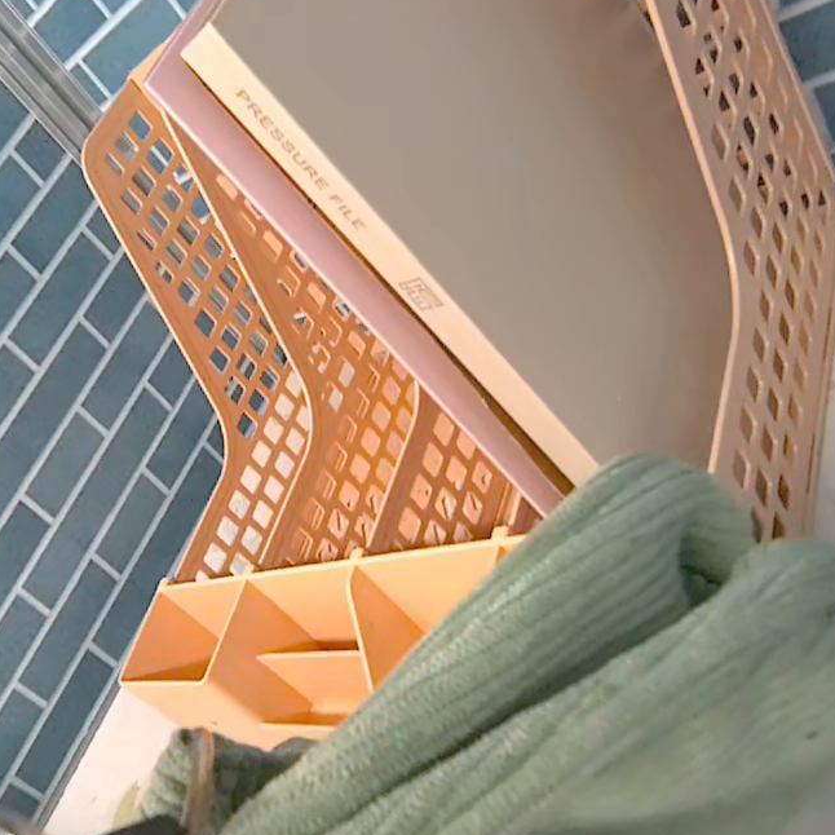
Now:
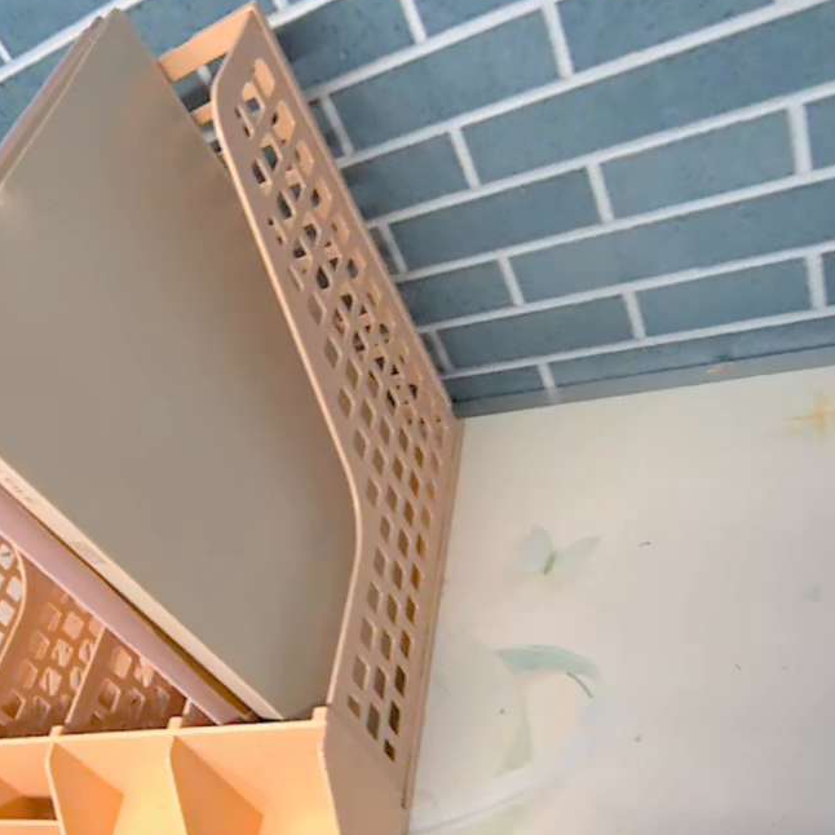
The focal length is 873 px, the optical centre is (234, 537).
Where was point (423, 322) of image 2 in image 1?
[802, 72]
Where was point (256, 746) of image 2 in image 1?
hidden
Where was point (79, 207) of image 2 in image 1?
out of view
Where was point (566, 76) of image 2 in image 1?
out of view
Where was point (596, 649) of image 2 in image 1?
out of view
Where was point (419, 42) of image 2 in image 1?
out of view
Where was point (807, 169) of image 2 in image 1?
out of view
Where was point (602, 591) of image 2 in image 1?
out of view
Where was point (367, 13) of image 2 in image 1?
out of view
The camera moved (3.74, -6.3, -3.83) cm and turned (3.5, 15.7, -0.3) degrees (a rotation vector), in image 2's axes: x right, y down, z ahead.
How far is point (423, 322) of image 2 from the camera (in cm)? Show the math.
Match in image 1: (802, 72)
Lens distortion: small, but non-square pixels can throw off triangulation
Depth ≈ 58.7 cm
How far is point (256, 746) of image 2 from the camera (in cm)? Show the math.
Match in image 1: hidden, so can't triangulate
Depth ≈ 40.8 cm
